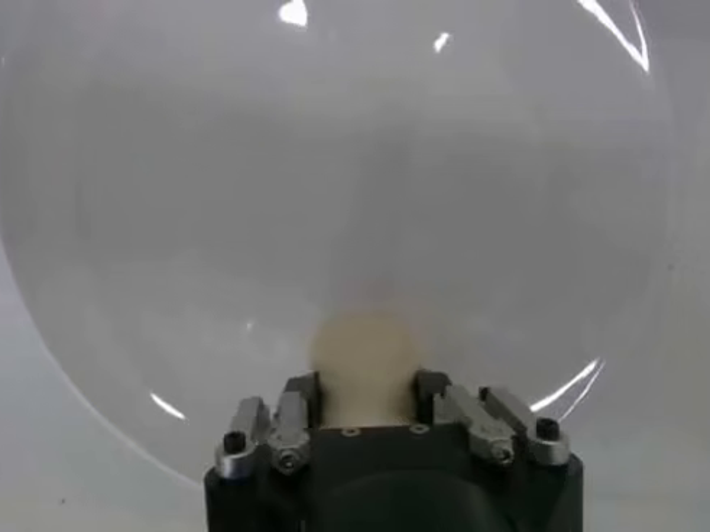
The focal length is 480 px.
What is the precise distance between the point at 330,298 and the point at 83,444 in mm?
141

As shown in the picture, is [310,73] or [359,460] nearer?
[359,460]

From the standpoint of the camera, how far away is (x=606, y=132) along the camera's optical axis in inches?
9.73

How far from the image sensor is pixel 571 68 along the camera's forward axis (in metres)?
0.244

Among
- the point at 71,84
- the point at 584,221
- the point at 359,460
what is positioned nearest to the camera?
the point at 359,460

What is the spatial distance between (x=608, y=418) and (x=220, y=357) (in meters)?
0.210

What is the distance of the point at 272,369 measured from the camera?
239mm

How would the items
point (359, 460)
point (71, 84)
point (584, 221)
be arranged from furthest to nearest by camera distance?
1. point (584, 221)
2. point (71, 84)
3. point (359, 460)

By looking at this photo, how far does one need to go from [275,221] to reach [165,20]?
106 mm

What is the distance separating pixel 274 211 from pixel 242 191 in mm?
18

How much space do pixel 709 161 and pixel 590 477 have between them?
0.609 feet

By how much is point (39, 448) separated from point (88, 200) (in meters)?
0.124

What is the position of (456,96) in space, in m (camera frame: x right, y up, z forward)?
(0.051, 0.085, 0.243)

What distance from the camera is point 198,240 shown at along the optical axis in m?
0.228

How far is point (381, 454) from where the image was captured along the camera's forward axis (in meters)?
0.147

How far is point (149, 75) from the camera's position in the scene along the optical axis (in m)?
0.224

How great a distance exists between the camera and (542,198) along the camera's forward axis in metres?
0.249

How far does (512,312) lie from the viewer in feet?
0.822

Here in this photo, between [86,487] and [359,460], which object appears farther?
[86,487]

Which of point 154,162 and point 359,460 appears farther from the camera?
point 154,162

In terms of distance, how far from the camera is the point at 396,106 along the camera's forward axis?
24.0 cm

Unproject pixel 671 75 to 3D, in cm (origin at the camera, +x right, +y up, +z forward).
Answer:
(17.1, 10.3, 26.1)

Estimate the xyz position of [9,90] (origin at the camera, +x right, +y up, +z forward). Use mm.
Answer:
(-163, 83, 220)
